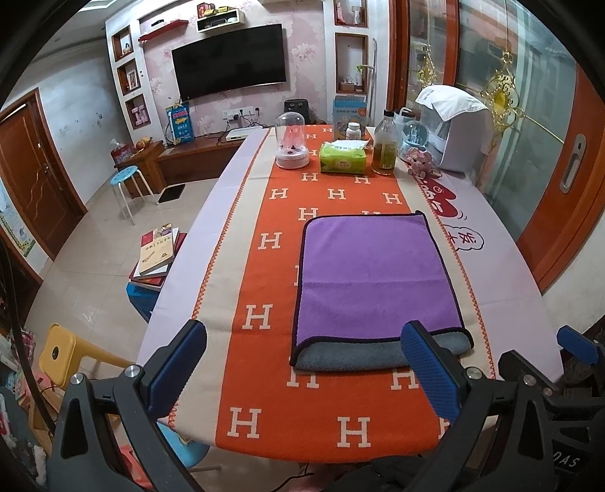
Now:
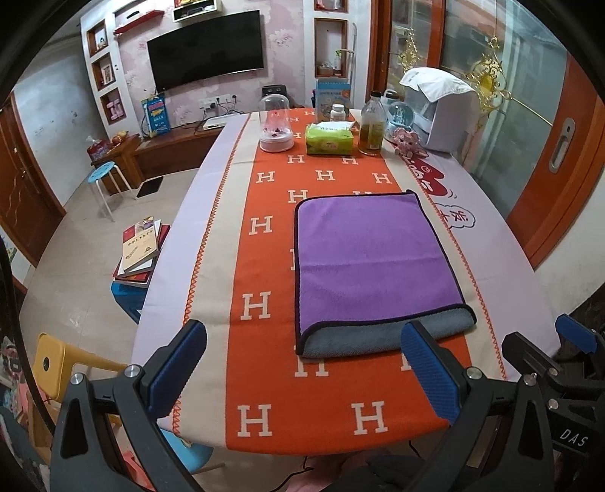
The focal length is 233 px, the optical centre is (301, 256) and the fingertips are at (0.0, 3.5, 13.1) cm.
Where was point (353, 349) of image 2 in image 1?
[345, 365]
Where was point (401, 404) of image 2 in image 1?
[386, 422]
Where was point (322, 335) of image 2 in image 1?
[315, 349]
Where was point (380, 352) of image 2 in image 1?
[371, 370]
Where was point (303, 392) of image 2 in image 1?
[292, 401]
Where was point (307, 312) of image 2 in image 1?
[305, 326]
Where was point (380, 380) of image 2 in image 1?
[368, 397]
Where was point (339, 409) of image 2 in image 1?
[325, 421]
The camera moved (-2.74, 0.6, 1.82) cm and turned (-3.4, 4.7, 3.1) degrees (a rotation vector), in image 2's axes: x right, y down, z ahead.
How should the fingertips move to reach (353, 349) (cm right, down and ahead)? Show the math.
Match in image 1: (345, 365)
Lens distortion: small
With the camera's turn undone = (345, 365) rotated by (3.4, -4.7, -3.1) degrees = (330, 345)
Disparity in x = 330 - 353 = -23 px
Pixels from centre = 330 - 301 = 29 px
Depth = (focal length * move right - pixels from centre * move ahead) / disparity = (233 * (-2.74) - 29 * 1.82) / (-23) = (-638.42 - 52.78) / (-23) = -691.2 / (-23) = 30.1 cm
Right of the camera: about 7.3 cm
Down from the camera: about 13.0 cm
Offset = (right, down, depth) - fingertips = (7.3, 13.0, 30.1) - (0.0, 3.5, 13.1) = (7.3, 9.5, 17.0) cm
Is that point where the fingertips would close? no
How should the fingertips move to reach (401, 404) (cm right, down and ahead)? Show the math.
Match in image 1: (386, 422)
Lens distortion: noticeable, but triangulation still works here
With the camera's turn undone = (386, 422) rotated by (3.4, -4.7, -3.1) degrees = (370, 394)
Disparity in x = 370 - 401 = -31 px
Pixels from centre = 370 - 301 = 69 px
Depth = (focal length * move right - pixels from centre * move ahead) / disparity = (233 * (-2.74) - 69 * 1.82) / (-31) = (-638.42 - 125.58) / (-31) = -764 / (-31) = 24.6 cm
Right of the camera: about 13.4 cm
Down from the camera: about 19.9 cm
Offset = (right, down, depth) - fingertips = (13.4, 19.9, 24.6) - (0.0, 3.5, 13.1) = (13.4, 16.4, 11.5) cm
Is that point where the fingertips would close? no
